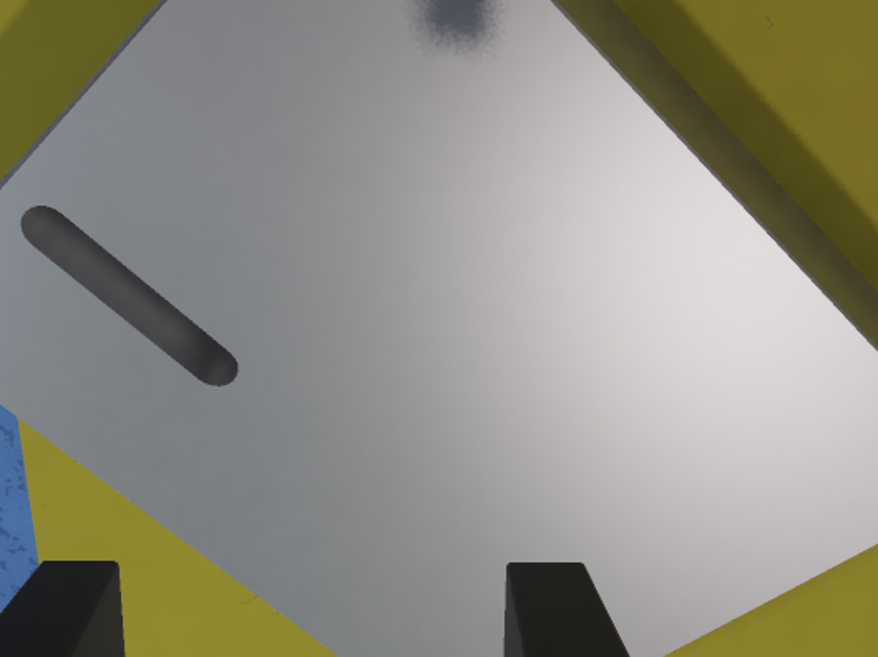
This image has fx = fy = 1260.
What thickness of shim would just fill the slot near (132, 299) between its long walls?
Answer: 1.0 centimeters
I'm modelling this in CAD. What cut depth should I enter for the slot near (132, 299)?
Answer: 1.3 centimeters
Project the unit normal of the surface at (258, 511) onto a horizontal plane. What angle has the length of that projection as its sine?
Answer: 0 deg
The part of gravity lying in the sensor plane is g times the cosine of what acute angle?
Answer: 56 deg
